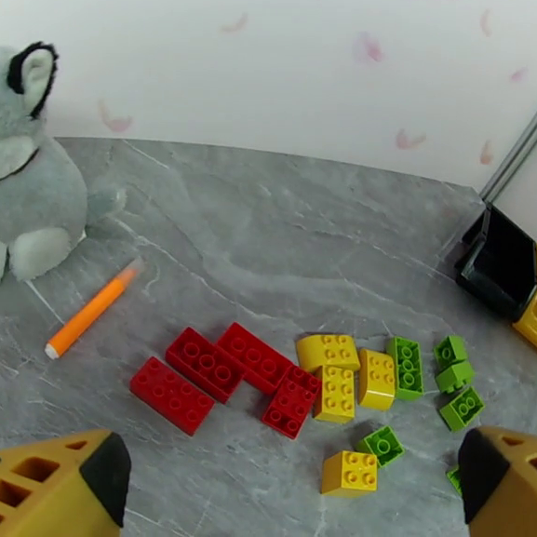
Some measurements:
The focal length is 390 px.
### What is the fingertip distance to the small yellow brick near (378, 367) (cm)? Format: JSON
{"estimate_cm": 29.8}

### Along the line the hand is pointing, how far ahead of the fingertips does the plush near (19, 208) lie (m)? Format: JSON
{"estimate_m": 0.189}

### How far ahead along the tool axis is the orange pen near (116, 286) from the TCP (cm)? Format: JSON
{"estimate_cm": 22.7}

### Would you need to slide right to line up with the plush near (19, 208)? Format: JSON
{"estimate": false}

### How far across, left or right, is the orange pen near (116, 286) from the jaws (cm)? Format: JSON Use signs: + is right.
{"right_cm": -16.5}

